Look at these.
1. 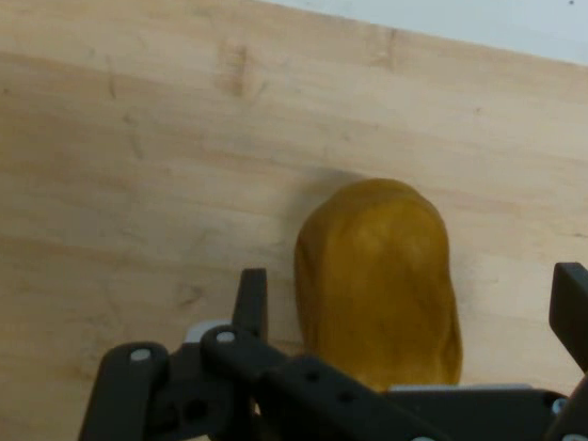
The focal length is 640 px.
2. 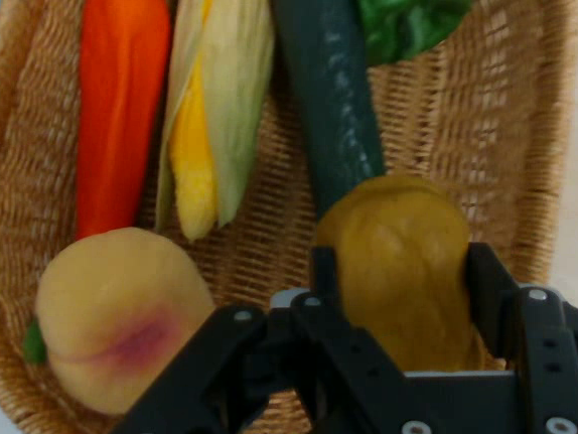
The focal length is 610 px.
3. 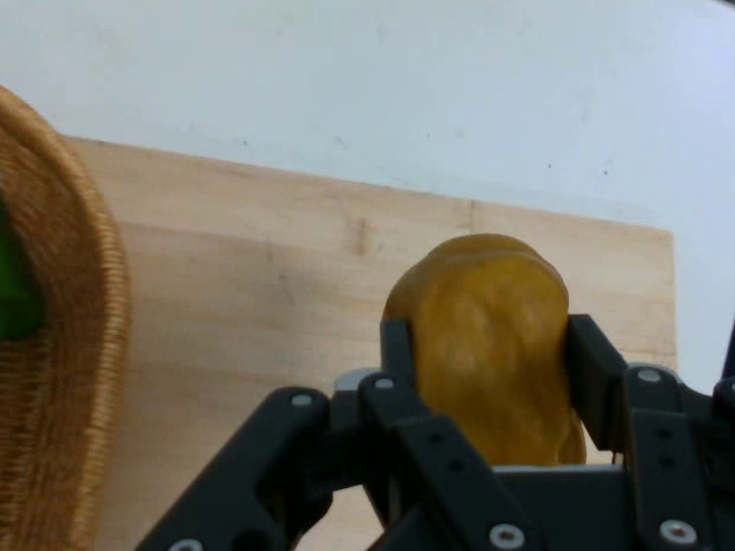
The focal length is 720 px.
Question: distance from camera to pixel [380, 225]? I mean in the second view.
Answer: Around 18.5 cm

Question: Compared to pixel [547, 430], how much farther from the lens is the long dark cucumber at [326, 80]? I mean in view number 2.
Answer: Around 20.3 cm

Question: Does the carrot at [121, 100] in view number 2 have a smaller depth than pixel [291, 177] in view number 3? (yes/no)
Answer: Yes

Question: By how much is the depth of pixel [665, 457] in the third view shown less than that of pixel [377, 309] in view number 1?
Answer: 10.2 cm

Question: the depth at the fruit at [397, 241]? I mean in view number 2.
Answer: Around 18.2 cm

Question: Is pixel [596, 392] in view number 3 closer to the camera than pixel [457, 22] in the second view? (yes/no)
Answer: Yes

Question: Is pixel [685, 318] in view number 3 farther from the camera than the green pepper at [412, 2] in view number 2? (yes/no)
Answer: Yes

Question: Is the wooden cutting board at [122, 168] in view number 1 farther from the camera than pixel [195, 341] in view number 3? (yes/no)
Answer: No

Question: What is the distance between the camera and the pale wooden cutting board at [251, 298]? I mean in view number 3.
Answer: Around 38.6 cm

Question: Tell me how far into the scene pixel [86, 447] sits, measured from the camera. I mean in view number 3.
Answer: Around 28.3 cm

